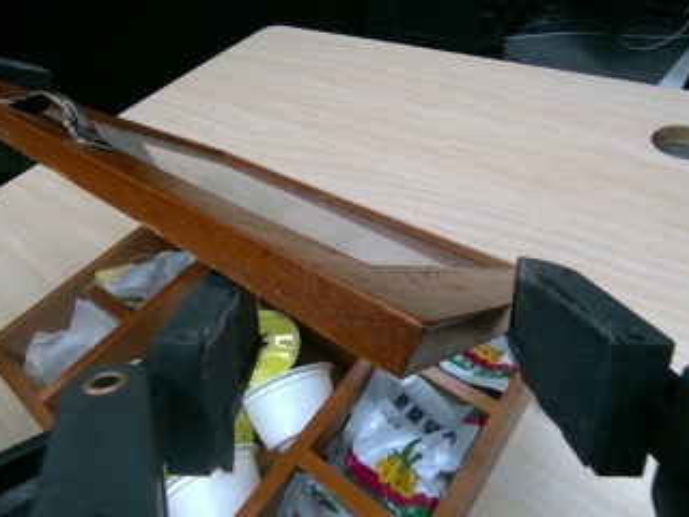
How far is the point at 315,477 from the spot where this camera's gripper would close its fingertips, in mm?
111

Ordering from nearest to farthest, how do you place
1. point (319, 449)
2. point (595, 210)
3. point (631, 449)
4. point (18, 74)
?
1. point (631, 449)
2. point (319, 449)
3. point (18, 74)
4. point (595, 210)

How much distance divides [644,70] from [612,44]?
0.212m

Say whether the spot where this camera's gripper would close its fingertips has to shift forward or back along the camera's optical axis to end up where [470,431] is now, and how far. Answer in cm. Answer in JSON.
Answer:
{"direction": "forward", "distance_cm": 8.4}

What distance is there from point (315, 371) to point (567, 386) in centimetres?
16.1

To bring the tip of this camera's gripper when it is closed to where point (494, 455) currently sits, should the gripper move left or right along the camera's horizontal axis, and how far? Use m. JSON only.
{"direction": "right", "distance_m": 0.057}

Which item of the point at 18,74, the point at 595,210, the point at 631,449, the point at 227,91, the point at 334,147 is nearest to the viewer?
the point at 631,449

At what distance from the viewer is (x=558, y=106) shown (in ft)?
1.424

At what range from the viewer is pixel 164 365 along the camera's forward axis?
0.070 metres

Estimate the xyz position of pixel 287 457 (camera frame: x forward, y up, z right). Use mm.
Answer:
(195, -83, -24)

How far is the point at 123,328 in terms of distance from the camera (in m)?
0.258

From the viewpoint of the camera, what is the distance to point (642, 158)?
370mm

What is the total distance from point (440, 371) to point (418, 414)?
22mm

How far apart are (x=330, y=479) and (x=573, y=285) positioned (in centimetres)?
14.0

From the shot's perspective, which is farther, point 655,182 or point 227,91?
point 227,91

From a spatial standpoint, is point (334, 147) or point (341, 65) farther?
point (341, 65)

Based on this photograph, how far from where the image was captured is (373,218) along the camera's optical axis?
29.2 centimetres

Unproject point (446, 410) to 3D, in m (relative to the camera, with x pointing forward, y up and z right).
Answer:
(0.206, -0.067, 0.045)

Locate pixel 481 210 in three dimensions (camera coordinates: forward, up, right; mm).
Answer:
(355, 37, 104)

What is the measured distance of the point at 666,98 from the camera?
42.1 centimetres

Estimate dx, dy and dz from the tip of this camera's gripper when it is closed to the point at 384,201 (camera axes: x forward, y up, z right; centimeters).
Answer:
(26.5, 5.4, 2.4)

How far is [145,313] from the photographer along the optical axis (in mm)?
264

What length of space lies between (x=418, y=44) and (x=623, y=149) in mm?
1468

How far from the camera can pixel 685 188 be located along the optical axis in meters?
0.341

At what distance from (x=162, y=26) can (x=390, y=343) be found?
1.332 m

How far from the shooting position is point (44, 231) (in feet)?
1.365
